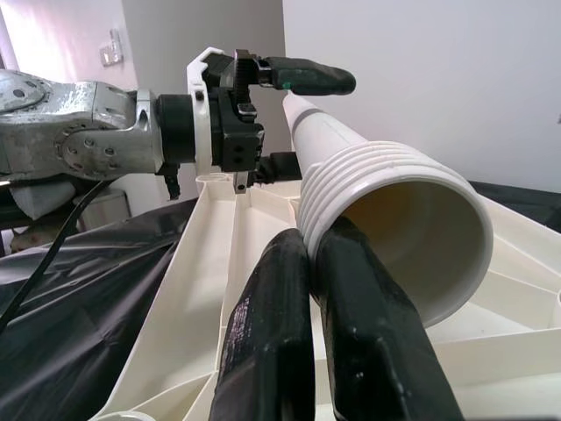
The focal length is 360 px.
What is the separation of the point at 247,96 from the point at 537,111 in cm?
43.9

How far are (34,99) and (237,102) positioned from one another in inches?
4.51

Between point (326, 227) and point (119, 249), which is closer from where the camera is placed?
point (326, 227)

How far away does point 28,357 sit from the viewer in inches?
9.50

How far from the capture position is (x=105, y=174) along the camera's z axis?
22.0 centimetres

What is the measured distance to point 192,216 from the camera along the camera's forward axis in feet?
1.431

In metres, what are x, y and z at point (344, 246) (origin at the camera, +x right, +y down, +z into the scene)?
(0.013, 0.009, 0.074)

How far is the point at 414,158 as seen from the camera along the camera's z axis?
9.1cm

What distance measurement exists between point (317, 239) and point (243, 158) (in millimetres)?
150

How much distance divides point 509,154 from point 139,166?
49.4cm

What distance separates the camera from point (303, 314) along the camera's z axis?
0.063 meters

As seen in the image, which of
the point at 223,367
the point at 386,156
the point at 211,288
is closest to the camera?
the point at 223,367

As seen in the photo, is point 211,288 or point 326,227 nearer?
point 326,227

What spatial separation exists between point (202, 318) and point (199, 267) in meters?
0.091

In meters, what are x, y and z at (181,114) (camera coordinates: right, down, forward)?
(-0.060, -0.055, 0.212)

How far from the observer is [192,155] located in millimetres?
223

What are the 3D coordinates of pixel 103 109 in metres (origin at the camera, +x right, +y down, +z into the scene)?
(-0.102, -0.055, 0.202)

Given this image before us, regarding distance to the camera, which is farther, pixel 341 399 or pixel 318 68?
pixel 318 68

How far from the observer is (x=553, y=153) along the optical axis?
0.454m

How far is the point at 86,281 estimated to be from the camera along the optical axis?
1.141 feet

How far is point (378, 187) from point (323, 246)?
0.76 inches

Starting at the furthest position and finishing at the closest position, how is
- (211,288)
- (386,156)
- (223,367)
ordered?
(211,288), (386,156), (223,367)

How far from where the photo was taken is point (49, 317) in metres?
0.286
